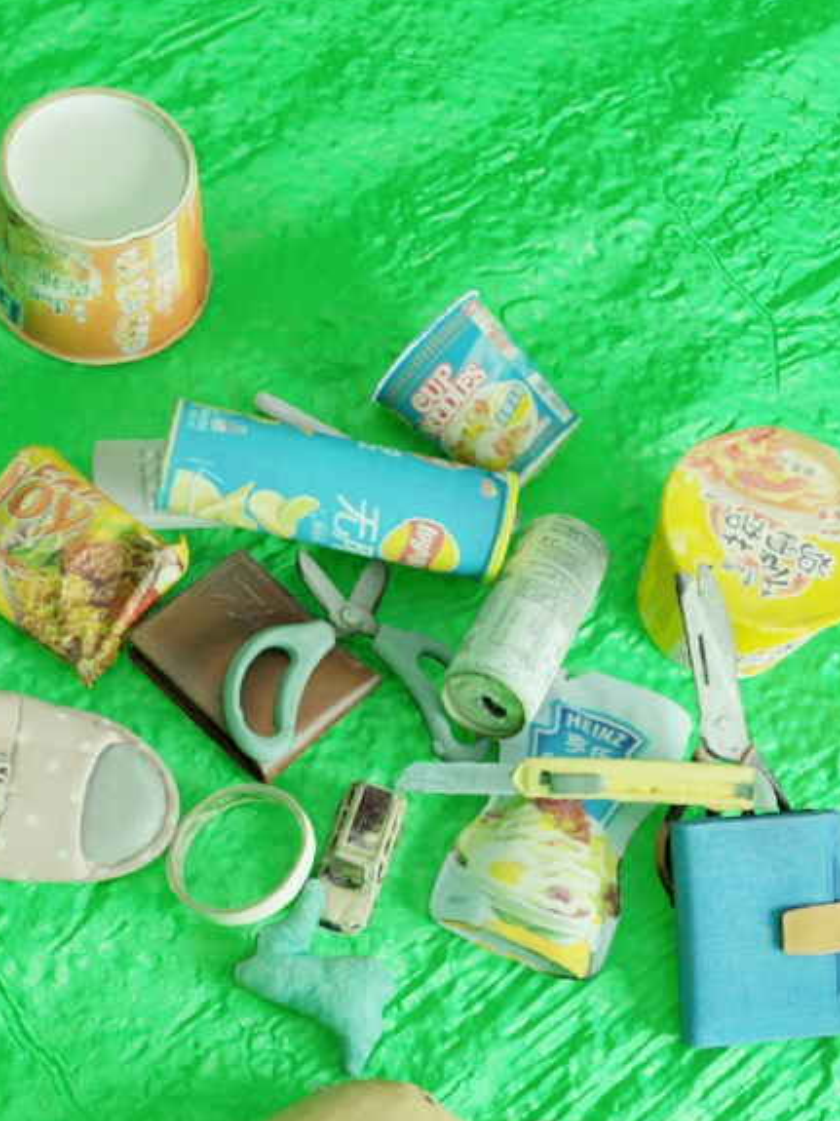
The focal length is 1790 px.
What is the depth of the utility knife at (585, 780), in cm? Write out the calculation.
Edge pixels: (402, 771), (772, 793)
Physical size across the view ≈ 21.4 cm
Apparent size = √((772 - 402)² + (793 - 771)²) = 371 px
Distance from the camera = focal length · physical size / apparent size = 1790 · 21.4 / 371 = 103.3 cm
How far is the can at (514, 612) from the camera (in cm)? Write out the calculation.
Edge pixels: (585, 522), (470, 730)
Physical size across the view ≈ 14.3 cm
Apparent size = √((585 - 470)² + (730 - 522)²) = 238 px
Distance from the camera = focal length · physical size / apparent size = 1790 · 14.3 / 238 = 107.6 cm
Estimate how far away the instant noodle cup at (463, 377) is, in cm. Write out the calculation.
Edge pixels: (416, 337), (553, 456)
Physical size across the view ≈ 11.6 cm
Apparent size = √((553 - 416)² + (456 - 337)²) = 181 px
Distance from the camera = focal length · physical size / apparent size = 1790 · 11.6 / 181 = 114.7 cm
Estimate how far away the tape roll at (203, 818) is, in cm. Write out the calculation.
Edge pixels: (166, 854), (316, 854)
Physical size across the view ≈ 8.5 cm
Apparent size = 316 - 166 = 150 px
Distance from the camera = focal length · physical size / apparent size = 1790 · 8.5 / 150 = 101.4 cm
